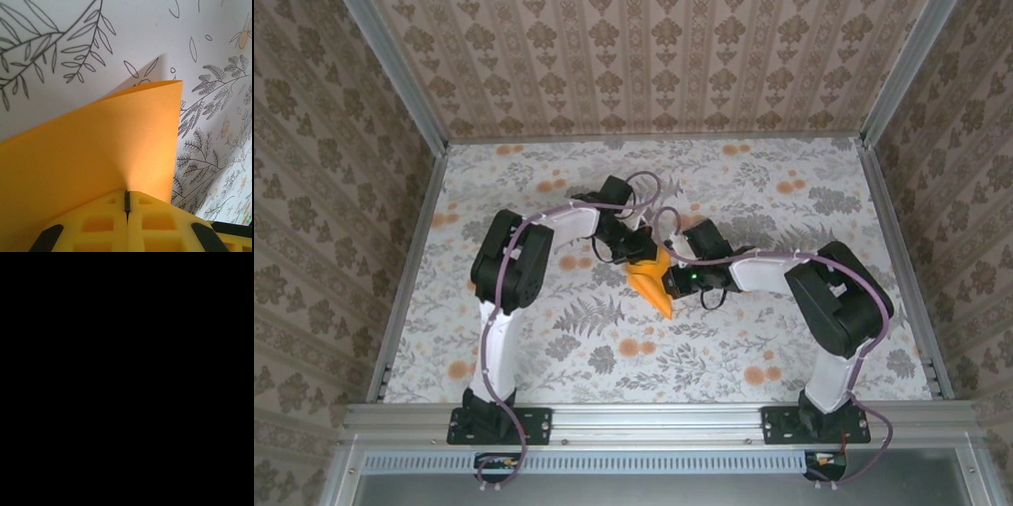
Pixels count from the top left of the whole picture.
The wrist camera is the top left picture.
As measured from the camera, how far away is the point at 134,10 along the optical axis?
2.64 inches

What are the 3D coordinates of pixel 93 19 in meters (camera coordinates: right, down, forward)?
(-0.009, -0.031, 0.059)

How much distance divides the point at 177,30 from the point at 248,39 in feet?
0.26

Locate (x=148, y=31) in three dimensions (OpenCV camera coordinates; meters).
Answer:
(0.008, -0.034, 0.074)

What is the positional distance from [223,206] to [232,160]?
0.06 metres

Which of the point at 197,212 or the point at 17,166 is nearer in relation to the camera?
the point at 17,166

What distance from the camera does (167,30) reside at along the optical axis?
80 millimetres

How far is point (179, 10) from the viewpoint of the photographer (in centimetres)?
8.1

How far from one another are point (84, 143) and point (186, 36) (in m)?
0.06

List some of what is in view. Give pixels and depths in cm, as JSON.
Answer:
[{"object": "paper", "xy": [85, 158], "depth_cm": 7.1}, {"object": "table", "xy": [32, 52], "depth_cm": 5.1}]

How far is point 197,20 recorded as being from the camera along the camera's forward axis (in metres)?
0.09

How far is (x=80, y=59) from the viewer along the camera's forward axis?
6.0cm

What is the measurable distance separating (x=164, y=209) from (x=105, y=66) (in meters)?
0.05

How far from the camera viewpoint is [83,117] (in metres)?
0.07

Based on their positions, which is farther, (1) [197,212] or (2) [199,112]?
(1) [197,212]

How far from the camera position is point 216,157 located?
16.2 cm

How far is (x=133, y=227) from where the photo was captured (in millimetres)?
62

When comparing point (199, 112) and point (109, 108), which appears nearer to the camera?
point (109, 108)
